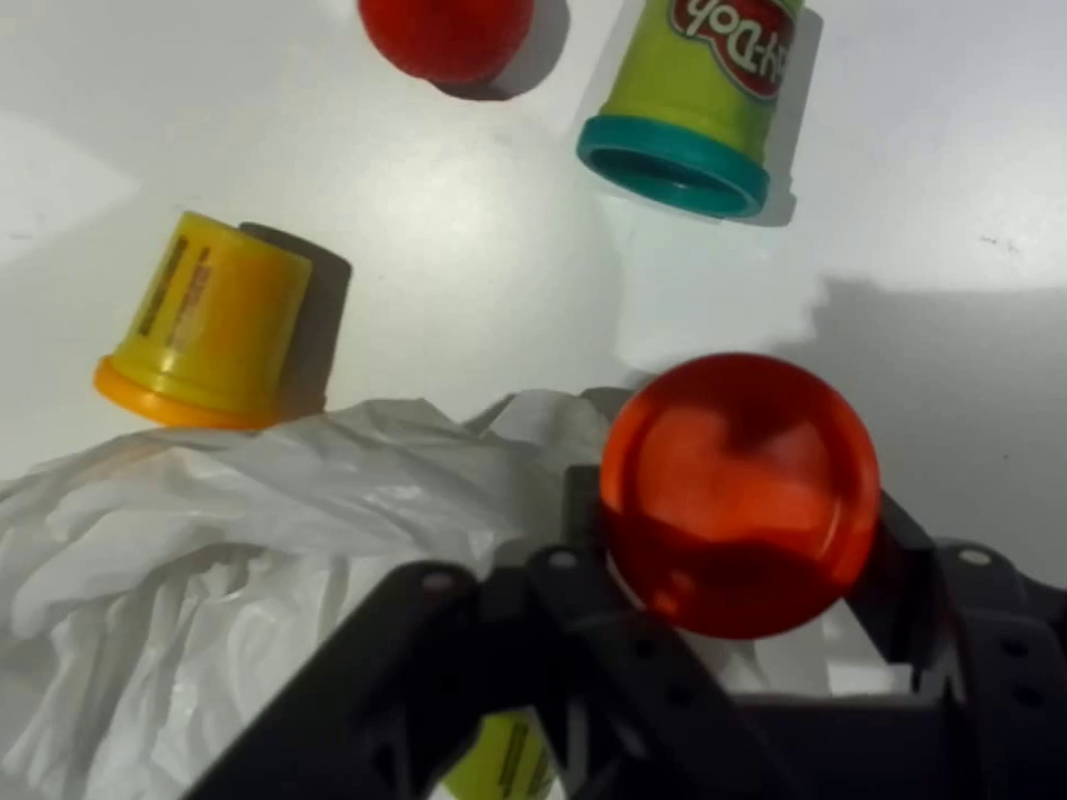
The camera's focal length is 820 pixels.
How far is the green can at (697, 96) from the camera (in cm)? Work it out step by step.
True span ≈ 3.9 cm
Opposite edges: (616, 82), (773, 110)
Span in pixels = √((773 − 616)² + (110 − 82)²) = 159 px
Distance = focal length × true span ÷ span in pixels = 820 × 3.9 ÷ 159 = 20.1 cm
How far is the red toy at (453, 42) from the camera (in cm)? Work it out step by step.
True span ≈ 3.9 cm
Opposite edges: (374, 42), (522, 42)
Span in pixels = 522 − 374 = 148 px
Distance = focal length × true span ÷ span in pixels = 820 × 3.9 ÷ 148 = 21.6 cm
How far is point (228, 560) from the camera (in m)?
0.266
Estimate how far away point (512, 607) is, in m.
0.120
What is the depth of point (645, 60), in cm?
19.8
